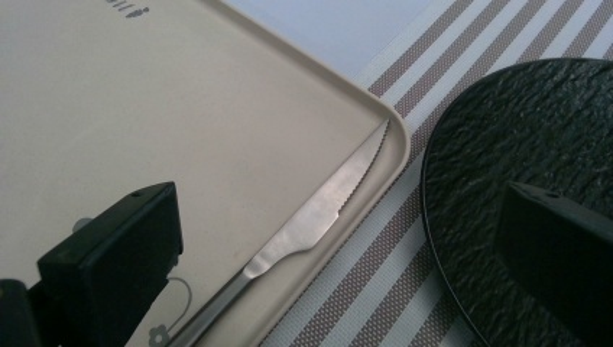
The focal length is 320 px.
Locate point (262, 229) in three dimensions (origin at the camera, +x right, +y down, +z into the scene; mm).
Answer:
(-26, 33, 184)

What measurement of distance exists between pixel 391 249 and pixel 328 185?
0.051 m

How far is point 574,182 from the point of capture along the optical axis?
7.10 inches

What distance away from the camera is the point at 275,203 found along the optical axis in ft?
0.624

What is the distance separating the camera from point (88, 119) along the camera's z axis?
22.1 centimetres

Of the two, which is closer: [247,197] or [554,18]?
[247,197]

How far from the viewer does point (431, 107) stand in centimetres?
21.7

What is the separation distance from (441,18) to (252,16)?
152 mm

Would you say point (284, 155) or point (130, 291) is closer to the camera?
point (130, 291)

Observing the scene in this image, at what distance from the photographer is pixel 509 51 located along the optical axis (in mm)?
236

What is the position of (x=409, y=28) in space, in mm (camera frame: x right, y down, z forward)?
(83, -115, 249)

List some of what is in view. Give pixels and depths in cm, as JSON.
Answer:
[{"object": "knife", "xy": [318, 217], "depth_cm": 18.2}]

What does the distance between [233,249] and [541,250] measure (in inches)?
5.73

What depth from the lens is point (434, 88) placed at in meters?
0.223

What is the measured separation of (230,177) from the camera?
0.199m

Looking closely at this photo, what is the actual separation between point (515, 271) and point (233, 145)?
16.8 centimetres

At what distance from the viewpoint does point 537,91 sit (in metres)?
0.197

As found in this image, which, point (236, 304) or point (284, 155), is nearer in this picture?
point (236, 304)
